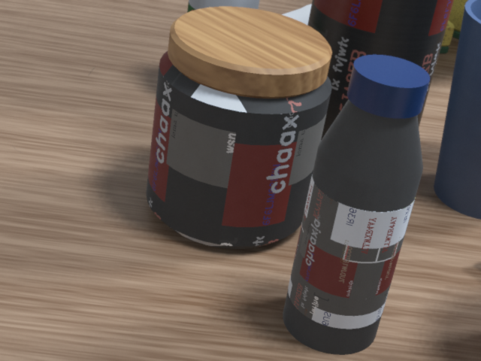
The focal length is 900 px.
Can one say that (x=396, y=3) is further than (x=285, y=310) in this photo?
Yes

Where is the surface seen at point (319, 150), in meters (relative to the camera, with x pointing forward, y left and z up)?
(0.364, -0.032, 0.012)

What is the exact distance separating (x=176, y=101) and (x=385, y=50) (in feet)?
0.48

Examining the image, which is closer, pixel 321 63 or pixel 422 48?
pixel 321 63

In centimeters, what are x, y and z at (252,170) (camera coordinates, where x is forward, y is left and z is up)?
(42.2, -0.6, 0.5)

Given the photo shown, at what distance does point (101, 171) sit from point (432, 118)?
24.4 centimetres

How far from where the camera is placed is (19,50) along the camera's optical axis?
2.024 ft

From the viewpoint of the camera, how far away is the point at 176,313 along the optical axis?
1.323 feet

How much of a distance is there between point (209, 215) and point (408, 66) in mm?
131

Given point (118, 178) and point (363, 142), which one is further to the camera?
point (118, 178)

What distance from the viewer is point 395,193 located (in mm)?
353

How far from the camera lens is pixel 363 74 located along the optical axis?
34.1 centimetres

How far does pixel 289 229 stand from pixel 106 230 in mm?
93

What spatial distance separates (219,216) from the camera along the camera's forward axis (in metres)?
0.43

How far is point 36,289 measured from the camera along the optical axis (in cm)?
40.3

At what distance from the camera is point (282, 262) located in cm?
44.8

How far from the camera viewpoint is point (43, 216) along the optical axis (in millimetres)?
452

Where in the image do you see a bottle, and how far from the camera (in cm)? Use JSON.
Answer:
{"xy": [358, 208], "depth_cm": 35.6}
